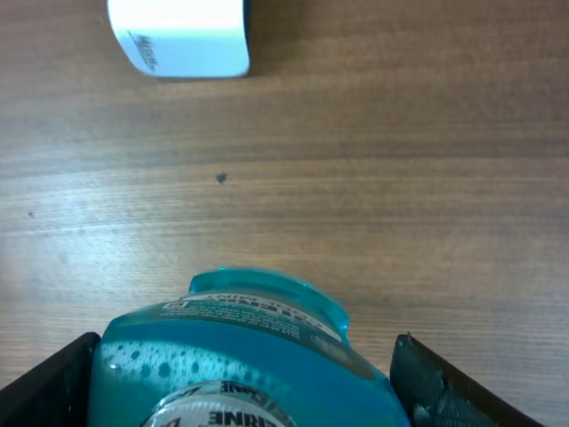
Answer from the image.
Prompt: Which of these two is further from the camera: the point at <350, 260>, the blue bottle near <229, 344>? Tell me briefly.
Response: I'd go with the point at <350, 260>.

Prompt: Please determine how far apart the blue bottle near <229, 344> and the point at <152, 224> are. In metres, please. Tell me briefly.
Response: It's about 0.220 m.

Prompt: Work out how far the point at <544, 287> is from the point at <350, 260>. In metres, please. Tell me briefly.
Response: That's roughly 0.123 m.

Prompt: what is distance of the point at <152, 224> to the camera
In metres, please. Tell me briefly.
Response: Maybe 0.284 m.

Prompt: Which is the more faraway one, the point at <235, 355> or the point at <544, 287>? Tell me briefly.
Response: The point at <544, 287> is deeper.

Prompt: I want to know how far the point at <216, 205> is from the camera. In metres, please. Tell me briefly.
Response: It's roughly 0.282 m from the lens.

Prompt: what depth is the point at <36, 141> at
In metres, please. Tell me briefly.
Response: About 0.299 m.

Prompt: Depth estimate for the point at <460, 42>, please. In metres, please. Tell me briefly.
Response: 0.285 m or so.

